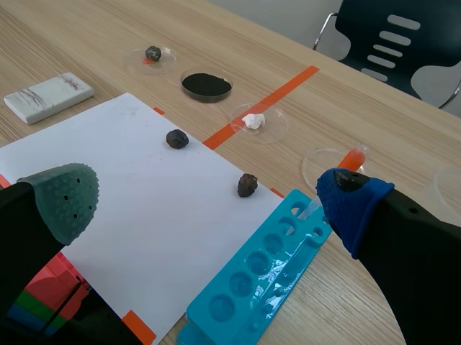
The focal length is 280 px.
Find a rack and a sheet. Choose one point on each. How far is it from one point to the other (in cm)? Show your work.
Rack: pixel (259, 279), depth ≈ 21.3 cm
Sheet: pixel (136, 187), depth ≈ 33.5 cm
Difference in the image plane ≈ 15.0 cm
Depth difference = 33.5 - 21.3 = 12.2 cm
Distance = √(difference in the image plane² + depth difference²) = √(15.0² + 12.2²) = 19.3 cm
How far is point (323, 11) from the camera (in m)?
1.291
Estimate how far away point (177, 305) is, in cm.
26.0
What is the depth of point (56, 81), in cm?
42.1
